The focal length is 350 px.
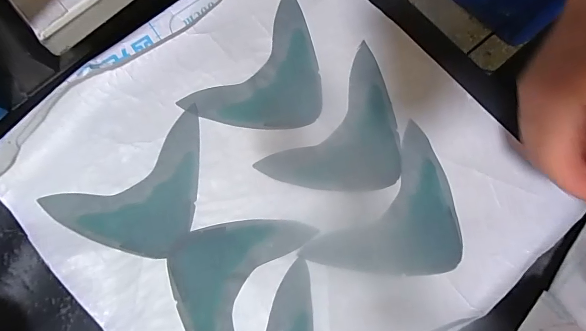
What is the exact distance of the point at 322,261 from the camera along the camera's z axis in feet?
1.141

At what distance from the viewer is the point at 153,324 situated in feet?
1.102

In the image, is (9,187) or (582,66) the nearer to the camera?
(582,66)

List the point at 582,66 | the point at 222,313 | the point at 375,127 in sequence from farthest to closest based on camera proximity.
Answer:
1. the point at 375,127
2. the point at 222,313
3. the point at 582,66

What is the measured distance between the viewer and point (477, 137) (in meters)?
0.354

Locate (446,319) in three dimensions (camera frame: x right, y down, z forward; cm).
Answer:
(14.2, 14.2, 32.2)

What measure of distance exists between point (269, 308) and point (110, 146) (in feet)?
0.754

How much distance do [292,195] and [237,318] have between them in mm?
131

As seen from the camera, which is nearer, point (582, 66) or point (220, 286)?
point (582, 66)

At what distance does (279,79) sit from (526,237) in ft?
0.957

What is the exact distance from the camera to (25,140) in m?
0.348

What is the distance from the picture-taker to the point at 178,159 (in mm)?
368

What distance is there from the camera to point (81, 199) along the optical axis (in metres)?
0.357

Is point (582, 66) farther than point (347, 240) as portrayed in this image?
No

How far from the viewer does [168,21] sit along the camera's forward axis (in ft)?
1.188

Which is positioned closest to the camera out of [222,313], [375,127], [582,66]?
[582,66]

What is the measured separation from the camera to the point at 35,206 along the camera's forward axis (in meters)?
0.353

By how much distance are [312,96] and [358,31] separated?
0.292 ft

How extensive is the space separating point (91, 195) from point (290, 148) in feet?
0.687

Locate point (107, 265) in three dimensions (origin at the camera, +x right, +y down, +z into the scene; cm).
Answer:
(-18.3, 9.9, 34.6)

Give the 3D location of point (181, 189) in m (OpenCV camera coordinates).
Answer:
(-0.116, 0.025, 0.365)

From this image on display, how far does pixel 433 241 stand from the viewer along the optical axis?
0.340m

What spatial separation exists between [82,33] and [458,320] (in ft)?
1.373
